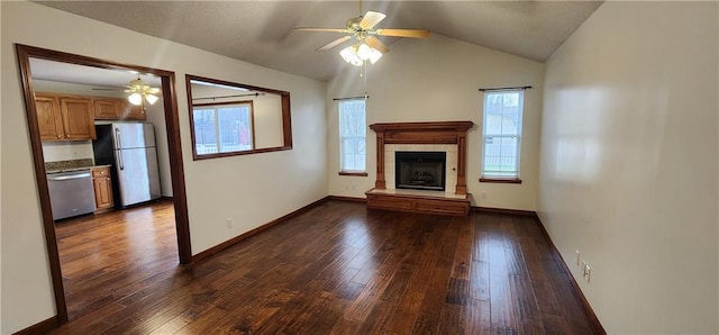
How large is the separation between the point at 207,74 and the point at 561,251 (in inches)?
174

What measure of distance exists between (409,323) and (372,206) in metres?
3.35

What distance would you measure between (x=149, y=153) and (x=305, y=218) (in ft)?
12.7

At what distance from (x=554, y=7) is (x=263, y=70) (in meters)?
3.56

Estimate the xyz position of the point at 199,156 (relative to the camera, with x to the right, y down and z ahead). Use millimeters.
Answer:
(-1846, -123, 3518)

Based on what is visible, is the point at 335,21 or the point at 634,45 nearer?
the point at 634,45

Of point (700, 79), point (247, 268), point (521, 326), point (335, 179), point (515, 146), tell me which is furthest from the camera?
point (335, 179)

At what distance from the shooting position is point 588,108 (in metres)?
2.51

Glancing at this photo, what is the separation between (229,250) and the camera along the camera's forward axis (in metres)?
3.80

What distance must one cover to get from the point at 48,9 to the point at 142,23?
1.97 ft

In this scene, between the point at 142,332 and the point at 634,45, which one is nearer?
the point at 634,45

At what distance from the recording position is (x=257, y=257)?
3547 millimetres

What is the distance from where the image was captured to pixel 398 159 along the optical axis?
18.7 feet

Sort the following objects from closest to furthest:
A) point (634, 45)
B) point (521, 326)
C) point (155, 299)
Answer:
point (634, 45) → point (521, 326) → point (155, 299)

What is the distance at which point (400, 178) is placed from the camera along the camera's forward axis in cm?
577

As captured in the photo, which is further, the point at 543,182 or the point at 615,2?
the point at 543,182

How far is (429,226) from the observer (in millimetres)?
4531

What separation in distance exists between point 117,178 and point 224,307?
195 inches

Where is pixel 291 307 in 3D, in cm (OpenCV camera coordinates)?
(-56, 116, 254)

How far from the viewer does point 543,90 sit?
4602 mm

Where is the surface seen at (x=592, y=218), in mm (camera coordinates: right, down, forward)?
(1803, 395, 2359)

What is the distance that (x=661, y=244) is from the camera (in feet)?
4.89

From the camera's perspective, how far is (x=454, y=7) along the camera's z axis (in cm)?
345
